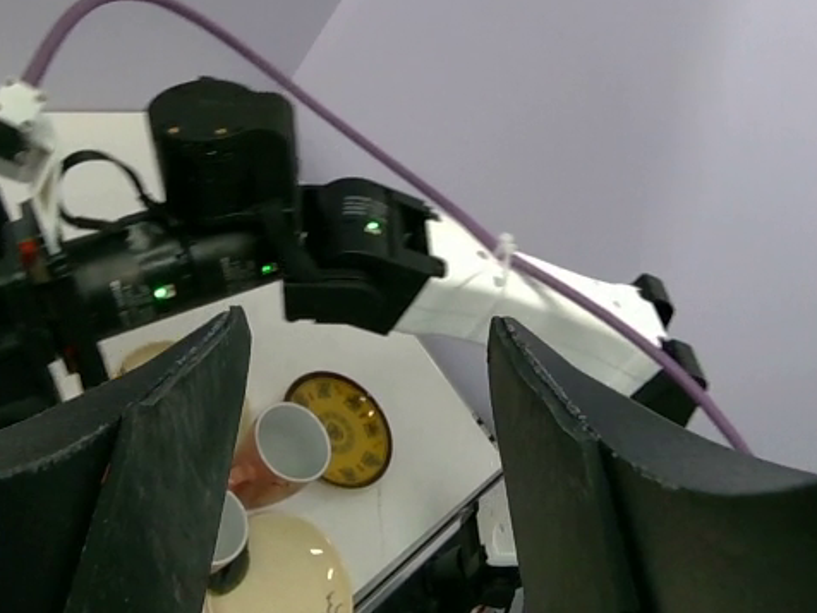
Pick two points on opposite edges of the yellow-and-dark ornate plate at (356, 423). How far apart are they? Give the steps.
Actual size ≈ 14.9 cm
Edge pixels: (318, 371), (371, 482)
Size in the image = √((371 − 318)² + (482 − 371)²) = 123 px
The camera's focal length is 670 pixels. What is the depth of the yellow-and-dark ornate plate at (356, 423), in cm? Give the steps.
Depth = focal length × actual size / size in the image = 670 × 14.9 / 123 = 81.2 cm
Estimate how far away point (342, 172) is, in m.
1.121
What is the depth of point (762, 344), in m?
0.784
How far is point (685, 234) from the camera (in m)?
0.815
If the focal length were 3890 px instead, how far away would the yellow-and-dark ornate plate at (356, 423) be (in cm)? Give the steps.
Depth = focal length × actual size / size in the image = 3890 × 14.9 / 123 = 471.2 cm
